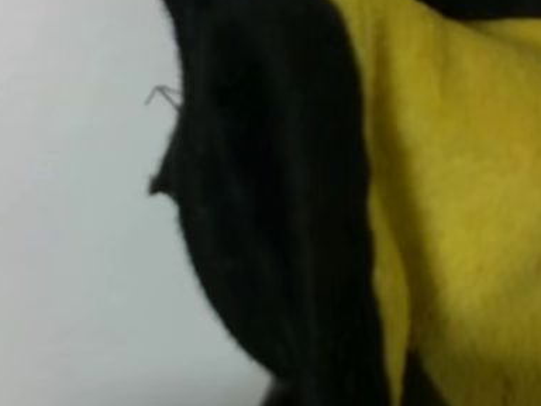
Operator: How far back from the lens is the point at (117, 220)?
Robot: 15.3 cm
Operator: From where this photo was taken, how far away is the point at (47, 47)?
Robot: 14.5 cm
Operator: The point at (159, 282) is less than 36 cm from camera, true? Yes or no?
Robot: Yes
Operator: Please tell me the depth of the point at (158, 348) as seen from the camera.
Robot: 16.1 cm
Operator: Now find how far the point at (47, 47) is from the point at (55, 248).
Robot: 3.5 cm
Operator: How far does the camera sit from the point at (86, 40)?
Robot: 14.5 cm
Operator: What's the z-distance of the point at (55, 248) from the camera?
Robot: 15.4 cm
Operator: Is the point at (113, 330) more than 6.4 cm from where the picture was taken? Yes or no?
Robot: Yes
